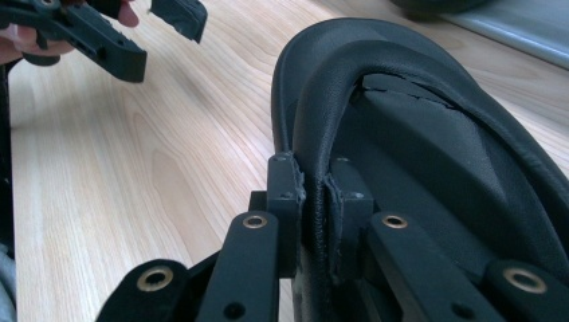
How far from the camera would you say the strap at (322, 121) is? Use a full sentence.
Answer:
The strap at (322, 121) appears at a camera distance of 10.0 cm.
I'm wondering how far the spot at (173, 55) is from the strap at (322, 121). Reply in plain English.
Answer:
Straight-line distance, the strap at (322, 121) to the spot at (173, 55): 25.6 cm.
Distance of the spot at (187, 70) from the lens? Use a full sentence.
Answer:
In camera coordinates, the spot at (187, 70) has a depth of 28.0 cm.
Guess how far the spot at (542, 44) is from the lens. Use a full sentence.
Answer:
The distance between the lens and the spot at (542, 44) is 18.0 cm.
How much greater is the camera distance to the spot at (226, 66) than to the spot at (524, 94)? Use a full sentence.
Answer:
With the spot at (524, 94) set to zero depth, the spot at (226, 66) sits at 9.3 cm.
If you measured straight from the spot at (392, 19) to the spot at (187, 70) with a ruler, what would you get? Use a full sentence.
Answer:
A straight line from the spot at (392, 19) to the spot at (187, 70) would be 18.9 cm long.
